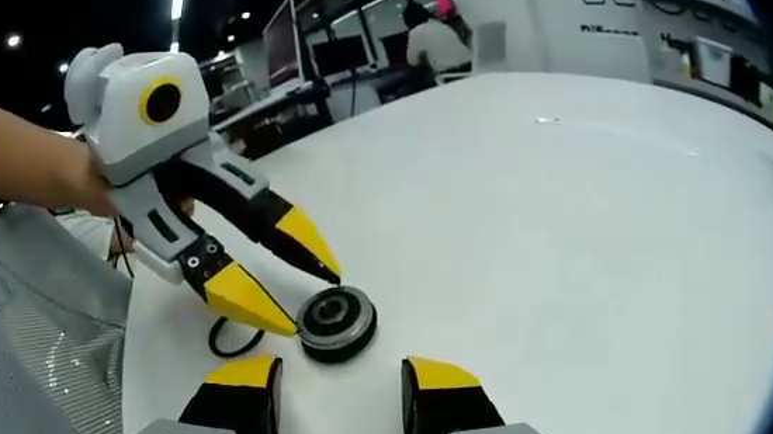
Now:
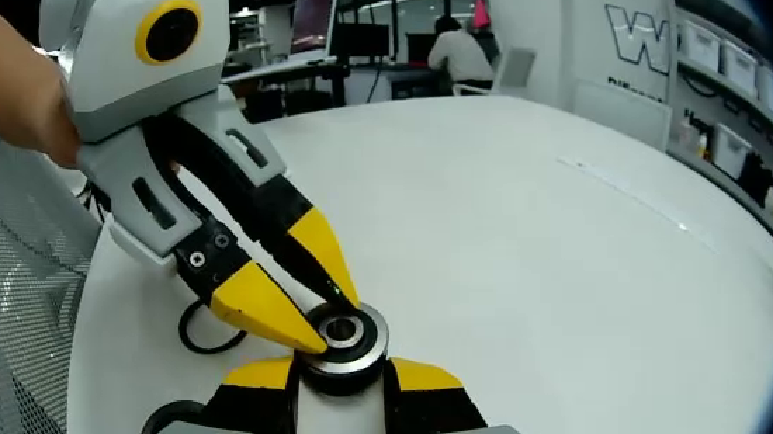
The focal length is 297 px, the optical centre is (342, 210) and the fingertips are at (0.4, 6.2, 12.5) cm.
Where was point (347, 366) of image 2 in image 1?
[336, 337]
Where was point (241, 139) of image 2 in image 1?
[232, 169]
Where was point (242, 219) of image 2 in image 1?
[243, 228]
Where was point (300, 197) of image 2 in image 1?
[282, 200]
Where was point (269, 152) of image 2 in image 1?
[255, 173]
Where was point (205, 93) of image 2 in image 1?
[200, 141]
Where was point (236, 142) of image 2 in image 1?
[229, 171]
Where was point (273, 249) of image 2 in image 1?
[270, 245]
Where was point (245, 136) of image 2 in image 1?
[236, 166]
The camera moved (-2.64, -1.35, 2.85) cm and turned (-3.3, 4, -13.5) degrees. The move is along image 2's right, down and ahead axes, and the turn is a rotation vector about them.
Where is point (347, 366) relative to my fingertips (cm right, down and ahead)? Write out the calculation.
Same point in image 1: (336, 337)
Lens distortion: too large to triangulate
Estimated depth ~ 10.6 cm
Right of the camera ~ 0.2 cm
Down from the camera ~ 6.2 cm
Offset = (right, down, depth) - fingertips = (0.2, 6.2, 10.6) - (0.4, 6.2, 12.5) = (-0.2, 0.0, -1.9) cm
Between the fingers? yes
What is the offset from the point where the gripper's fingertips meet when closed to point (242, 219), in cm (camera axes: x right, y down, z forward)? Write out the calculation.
Same point in image 1: (243, 228)
Lens distortion: too large to triangulate
Estimated depth ~ 13.2 cm
Right of the camera ~ -4.6 cm
Down from the camera ~ 0.4 cm
Offset = (right, down, depth) - fingertips = (-4.6, 0.4, 13.2) - (0.4, 6.2, 12.5) = (-5.0, -5.8, 0.7) cm
Between the fingers? no
